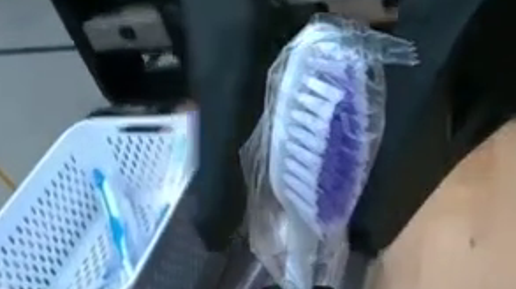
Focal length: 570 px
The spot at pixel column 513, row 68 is 25.4 cm above the tabletop.
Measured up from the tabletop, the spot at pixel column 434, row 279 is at 0.0 cm.
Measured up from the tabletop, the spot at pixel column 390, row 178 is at 26.8 cm.
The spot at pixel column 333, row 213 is 26.6 cm above the tabletop.
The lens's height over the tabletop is 33.1 cm.
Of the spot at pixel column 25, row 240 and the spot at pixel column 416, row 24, the spot at pixel column 25, row 240 is lower.
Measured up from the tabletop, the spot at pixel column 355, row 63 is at 28.2 cm.
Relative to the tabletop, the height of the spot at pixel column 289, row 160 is 27.3 cm.
